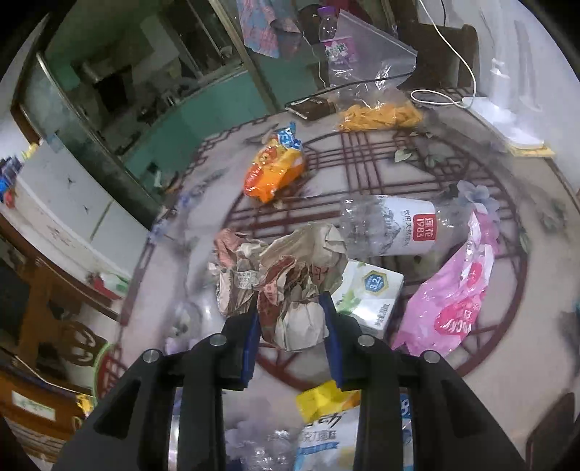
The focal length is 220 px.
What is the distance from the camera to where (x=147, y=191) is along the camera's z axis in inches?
61.48

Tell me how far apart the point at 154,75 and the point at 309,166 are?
3444 mm

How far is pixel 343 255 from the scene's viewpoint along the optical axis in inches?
5.23

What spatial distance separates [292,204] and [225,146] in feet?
1.151

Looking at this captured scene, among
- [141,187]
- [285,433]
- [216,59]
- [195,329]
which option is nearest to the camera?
[285,433]

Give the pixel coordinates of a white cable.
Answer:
[442,97]

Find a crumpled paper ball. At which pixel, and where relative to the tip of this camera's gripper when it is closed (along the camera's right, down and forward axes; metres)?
(300,279), offset (0.004, -0.018, -0.015)

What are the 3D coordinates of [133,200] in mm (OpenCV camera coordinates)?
(-1389, -385, 1593)

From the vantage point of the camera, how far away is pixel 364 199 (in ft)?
0.625

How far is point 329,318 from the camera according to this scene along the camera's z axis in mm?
95

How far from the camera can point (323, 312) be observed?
0.101 m

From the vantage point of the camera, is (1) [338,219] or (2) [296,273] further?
(1) [338,219]

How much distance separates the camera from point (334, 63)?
31.2 centimetres

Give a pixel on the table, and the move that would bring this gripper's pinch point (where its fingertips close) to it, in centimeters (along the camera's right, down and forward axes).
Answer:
[416, 174], offset (17.8, -13.6, 14.0)

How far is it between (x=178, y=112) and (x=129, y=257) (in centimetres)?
185.6

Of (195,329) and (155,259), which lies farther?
(155,259)

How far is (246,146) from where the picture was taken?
19.27 inches

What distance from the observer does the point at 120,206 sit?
1.444 meters

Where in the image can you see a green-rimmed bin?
[99, 366]

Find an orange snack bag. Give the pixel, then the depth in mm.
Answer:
[275,170], 316 mm

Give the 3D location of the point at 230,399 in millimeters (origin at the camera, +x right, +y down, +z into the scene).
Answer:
(-64, 168, 191)

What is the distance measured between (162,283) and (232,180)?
0.237 m

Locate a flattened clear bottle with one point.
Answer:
[392,225]
